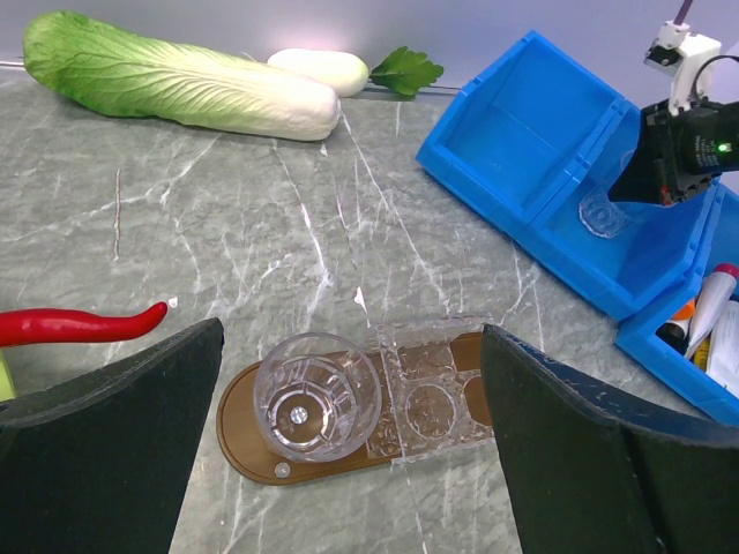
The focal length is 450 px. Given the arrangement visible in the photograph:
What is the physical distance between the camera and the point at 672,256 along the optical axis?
487 millimetres

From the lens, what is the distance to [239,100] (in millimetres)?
467

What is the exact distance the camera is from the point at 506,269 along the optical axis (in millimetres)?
538

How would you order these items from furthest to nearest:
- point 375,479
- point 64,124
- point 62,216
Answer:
point 64,124 → point 62,216 → point 375,479

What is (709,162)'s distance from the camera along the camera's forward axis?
417 millimetres

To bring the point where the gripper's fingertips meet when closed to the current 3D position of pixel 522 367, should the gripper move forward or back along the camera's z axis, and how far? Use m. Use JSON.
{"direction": "back", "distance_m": 0.042}

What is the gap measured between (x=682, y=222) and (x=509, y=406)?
54.2cm

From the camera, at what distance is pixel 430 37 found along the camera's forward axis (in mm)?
587

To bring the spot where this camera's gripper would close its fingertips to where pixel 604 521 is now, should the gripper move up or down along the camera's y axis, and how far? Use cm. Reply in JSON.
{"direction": "down", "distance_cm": 2.1}

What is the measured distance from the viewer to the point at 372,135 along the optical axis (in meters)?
0.577

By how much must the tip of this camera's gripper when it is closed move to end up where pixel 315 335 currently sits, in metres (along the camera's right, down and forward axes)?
(-0.030, 0.020, 0.159)

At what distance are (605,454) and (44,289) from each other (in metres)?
0.444

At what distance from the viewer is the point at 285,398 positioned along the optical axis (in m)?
0.367

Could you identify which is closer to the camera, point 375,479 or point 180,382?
point 180,382

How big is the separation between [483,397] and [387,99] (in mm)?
442

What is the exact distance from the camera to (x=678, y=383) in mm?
490

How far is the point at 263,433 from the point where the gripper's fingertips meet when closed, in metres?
0.206

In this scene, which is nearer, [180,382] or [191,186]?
[180,382]

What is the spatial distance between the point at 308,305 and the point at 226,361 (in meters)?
0.094

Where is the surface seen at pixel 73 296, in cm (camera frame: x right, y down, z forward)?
(-25.5, 1.4, 38.7)

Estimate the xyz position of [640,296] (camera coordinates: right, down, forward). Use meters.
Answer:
(0.296, 0.018, 0.488)

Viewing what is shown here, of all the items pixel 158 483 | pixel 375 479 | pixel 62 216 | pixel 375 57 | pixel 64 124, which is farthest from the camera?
pixel 375 57

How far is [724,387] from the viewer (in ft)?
1.566

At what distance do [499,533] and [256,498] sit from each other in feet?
0.703

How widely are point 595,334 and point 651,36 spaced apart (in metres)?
0.465

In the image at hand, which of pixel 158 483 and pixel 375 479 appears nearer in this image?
pixel 158 483

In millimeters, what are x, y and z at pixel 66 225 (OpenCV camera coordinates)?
(-278, -50, 413)
